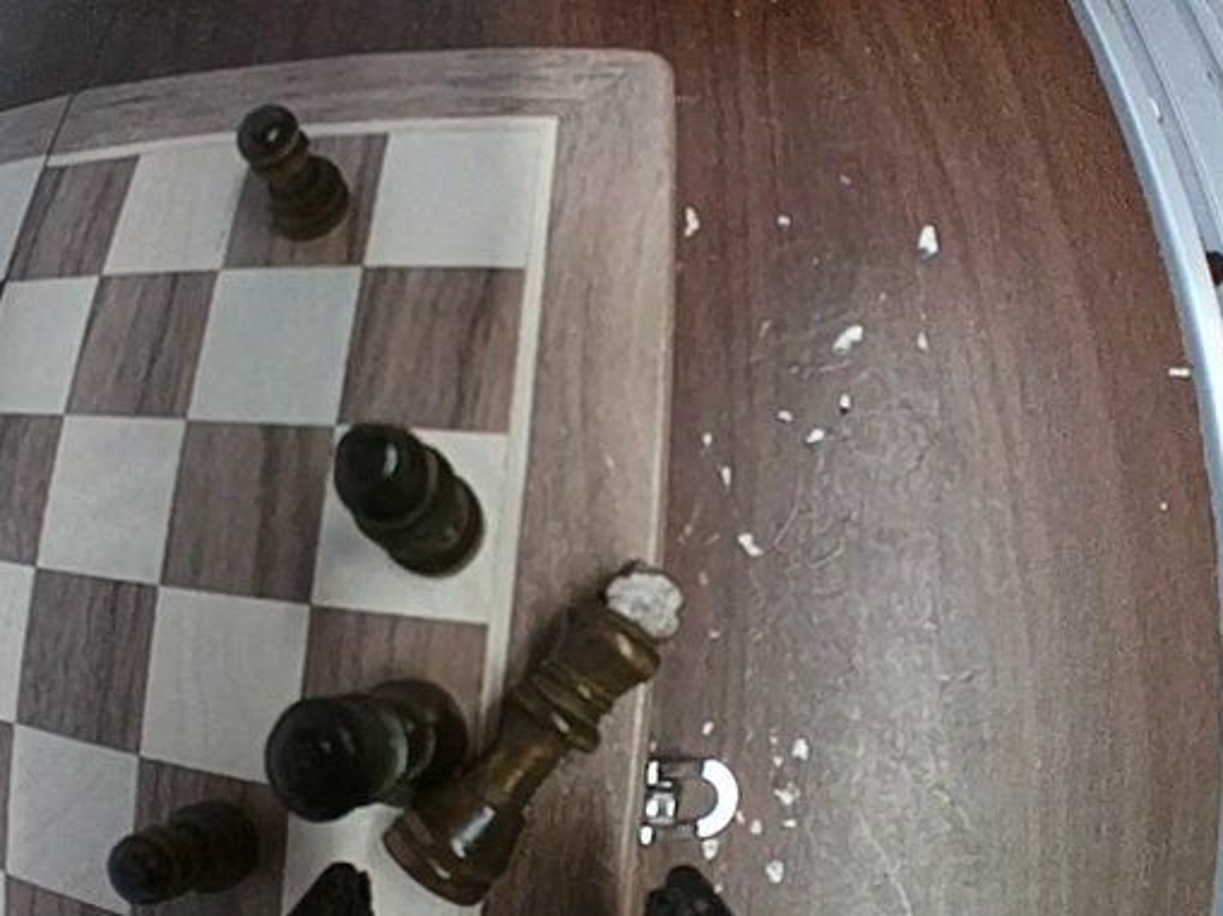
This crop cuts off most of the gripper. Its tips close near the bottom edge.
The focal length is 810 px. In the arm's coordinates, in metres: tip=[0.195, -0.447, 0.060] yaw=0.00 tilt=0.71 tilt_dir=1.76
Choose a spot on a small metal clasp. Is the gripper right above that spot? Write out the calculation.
Small metal clasp: pixel (693, 794)
Spot straight below the gripper: (534, 870)
Error right in the picture ≈ 0.026 m
Error up in the picture ≈ 0.009 m
Picture right, in the arm's axes = (cos(yaw), sin(yaw)) = (cos(0.00), sin(0.00)) = (1.000, 0.000)
Picture up, in the arm's axes = (-sin(yaw), cos(yaw)) = (0.000, 1.000)
Move = error right · picture right + error up · picture up = 0.026 · (1.000, 0.000) + 0.009 · (0.000, 1.000) = (0.026, 0.009) m
Target = tip + move = (0.195, -0.447) + (0.026, 0.009) = (0.221, -0.438) m
Distance to move = √(0.026² + 0.009²) = 0.028 m
Lined up (within 0.02 m)? 0.028 ≥ 0.02, so no
